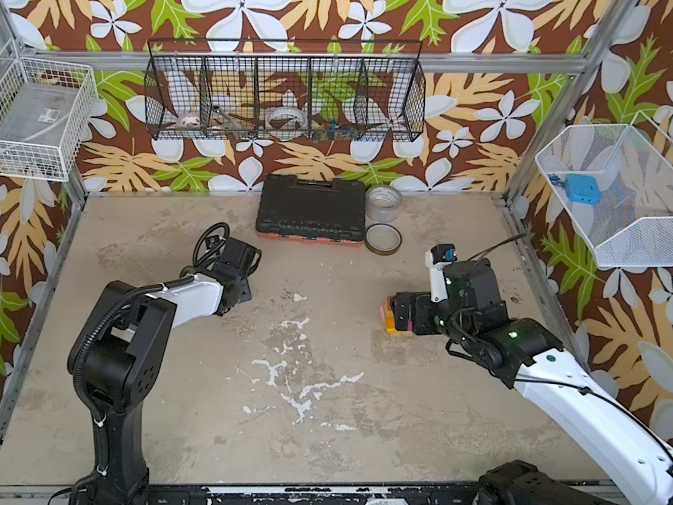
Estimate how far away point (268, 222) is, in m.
1.10
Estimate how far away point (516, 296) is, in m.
1.03
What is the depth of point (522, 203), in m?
1.24
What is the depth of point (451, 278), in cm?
62.8
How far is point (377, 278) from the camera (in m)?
1.07
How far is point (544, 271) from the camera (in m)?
1.13
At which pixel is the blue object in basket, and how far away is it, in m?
(579, 188), 0.875 m
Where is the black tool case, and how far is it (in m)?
(333, 212), 1.137 m
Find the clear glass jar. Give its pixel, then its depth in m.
(382, 203), 1.207 m
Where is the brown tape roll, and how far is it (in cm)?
(380, 239), 112.3 cm
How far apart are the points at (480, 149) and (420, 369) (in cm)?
59.6
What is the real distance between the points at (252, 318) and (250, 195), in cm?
40.5
